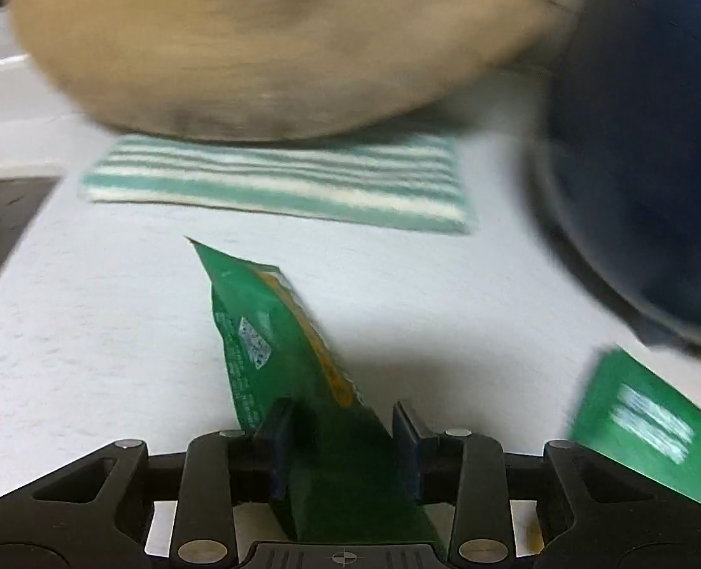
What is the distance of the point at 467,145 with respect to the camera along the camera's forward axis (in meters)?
0.335

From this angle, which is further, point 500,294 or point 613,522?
point 500,294

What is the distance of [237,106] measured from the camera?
0.270 m

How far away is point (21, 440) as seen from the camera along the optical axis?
0.525 feet

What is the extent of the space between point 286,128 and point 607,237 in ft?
0.618

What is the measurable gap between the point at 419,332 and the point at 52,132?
332 mm

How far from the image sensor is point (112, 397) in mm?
180

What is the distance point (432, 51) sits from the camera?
0.784 feet

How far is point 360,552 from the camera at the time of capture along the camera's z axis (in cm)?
6.1

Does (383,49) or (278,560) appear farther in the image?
(383,49)

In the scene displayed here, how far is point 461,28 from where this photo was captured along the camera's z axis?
0.230 meters

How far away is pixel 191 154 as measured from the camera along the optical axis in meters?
0.278

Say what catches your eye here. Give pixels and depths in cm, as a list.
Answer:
- blue rice cooker (691,133): 13.7 cm
- round wooden board (290,6): 23.5 cm
- green wrapper (271,337): 16.6 cm

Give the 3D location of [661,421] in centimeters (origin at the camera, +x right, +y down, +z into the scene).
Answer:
(13.7, 5.9, 17.2)

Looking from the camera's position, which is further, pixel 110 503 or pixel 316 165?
pixel 316 165

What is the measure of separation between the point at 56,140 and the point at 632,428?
41.9 centimetres

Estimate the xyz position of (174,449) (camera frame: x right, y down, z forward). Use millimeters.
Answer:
(-68, 63, 169)

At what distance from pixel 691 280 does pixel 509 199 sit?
0.149 meters
